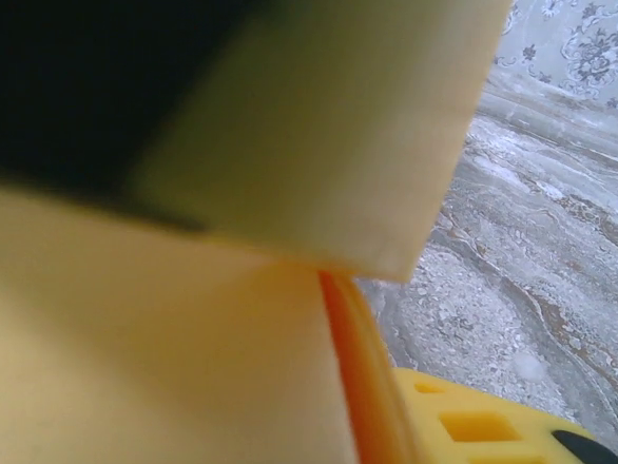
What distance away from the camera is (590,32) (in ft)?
1.176

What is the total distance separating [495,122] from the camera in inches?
11.89

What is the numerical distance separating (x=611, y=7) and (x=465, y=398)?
16.35 inches

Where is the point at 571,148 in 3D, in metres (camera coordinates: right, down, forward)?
(0.189, -0.061, 0.293)

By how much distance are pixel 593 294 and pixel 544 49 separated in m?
0.295

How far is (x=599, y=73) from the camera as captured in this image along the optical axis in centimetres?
37.1

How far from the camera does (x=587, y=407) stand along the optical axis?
145mm

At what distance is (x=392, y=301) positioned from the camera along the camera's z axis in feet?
0.544

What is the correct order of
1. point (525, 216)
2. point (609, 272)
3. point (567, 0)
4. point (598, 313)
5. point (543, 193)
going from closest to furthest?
point (598, 313) → point (609, 272) → point (525, 216) → point (543, 193) → point (567, 0)

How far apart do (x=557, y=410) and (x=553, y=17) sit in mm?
365

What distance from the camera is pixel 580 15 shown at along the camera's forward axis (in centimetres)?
35.6

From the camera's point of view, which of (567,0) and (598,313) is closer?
(598,313)

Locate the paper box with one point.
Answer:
[165, 380]

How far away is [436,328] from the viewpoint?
160mm

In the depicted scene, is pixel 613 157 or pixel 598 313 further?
pixel 613 157

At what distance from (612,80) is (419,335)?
1.192 ft

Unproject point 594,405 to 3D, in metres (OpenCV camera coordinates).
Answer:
(0.103, 0.063, 0.146)

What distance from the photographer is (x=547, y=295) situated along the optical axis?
0.182m
